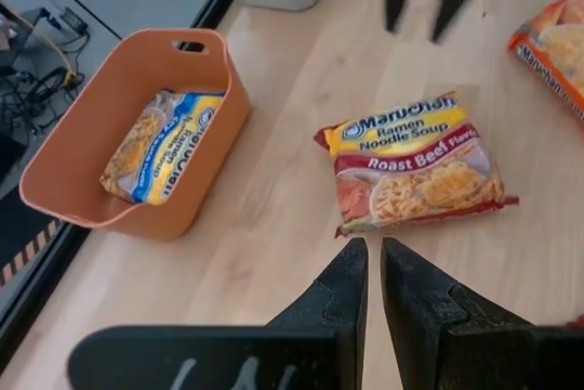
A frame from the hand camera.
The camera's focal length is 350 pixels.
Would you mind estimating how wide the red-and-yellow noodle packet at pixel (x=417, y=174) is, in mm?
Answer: roughly 110 millimetres
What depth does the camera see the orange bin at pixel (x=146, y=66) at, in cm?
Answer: roughly 37.9 centimetres
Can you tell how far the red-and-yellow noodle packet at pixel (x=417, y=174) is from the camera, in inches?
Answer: roughly 10.0 inches
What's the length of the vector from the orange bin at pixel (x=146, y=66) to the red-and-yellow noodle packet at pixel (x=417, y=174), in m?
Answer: roughly 0.321 metres
